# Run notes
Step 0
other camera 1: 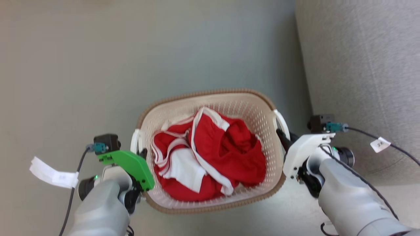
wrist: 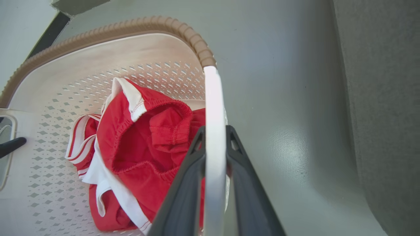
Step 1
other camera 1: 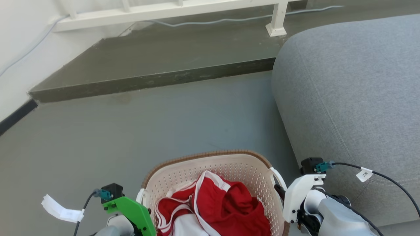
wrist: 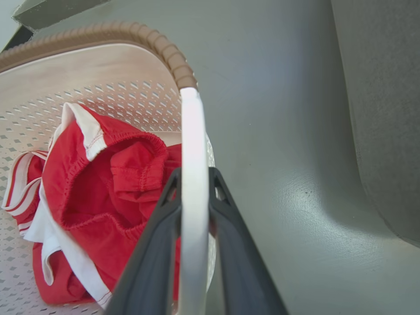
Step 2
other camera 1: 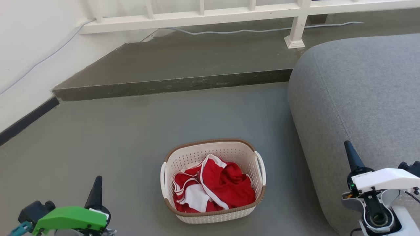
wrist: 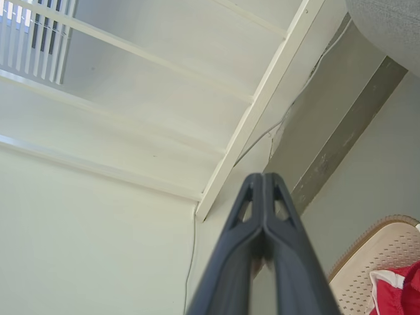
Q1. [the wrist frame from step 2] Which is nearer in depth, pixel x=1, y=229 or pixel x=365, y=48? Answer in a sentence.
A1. That would be pixel x=365, y=48.

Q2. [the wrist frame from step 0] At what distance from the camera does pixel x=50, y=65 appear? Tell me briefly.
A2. Around 19.5 cm.

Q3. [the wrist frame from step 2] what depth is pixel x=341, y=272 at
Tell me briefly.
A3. 48.6 cm from the camera.

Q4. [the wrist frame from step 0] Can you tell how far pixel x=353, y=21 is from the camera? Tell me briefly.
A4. Approximately 17.5 cm.

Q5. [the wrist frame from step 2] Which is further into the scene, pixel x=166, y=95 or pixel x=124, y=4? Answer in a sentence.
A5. Pixel x=166, y=95 is further away.

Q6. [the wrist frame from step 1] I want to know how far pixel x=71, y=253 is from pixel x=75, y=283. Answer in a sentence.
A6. The distance is about 3.3 cm.

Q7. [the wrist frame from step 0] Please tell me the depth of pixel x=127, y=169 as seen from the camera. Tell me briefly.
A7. 18.4 cm from the camera.

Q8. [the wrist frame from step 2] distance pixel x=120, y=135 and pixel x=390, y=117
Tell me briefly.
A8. About 81.4 cm, straight-line.

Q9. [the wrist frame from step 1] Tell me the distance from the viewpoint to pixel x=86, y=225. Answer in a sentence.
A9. The depth is 18.0 cm.

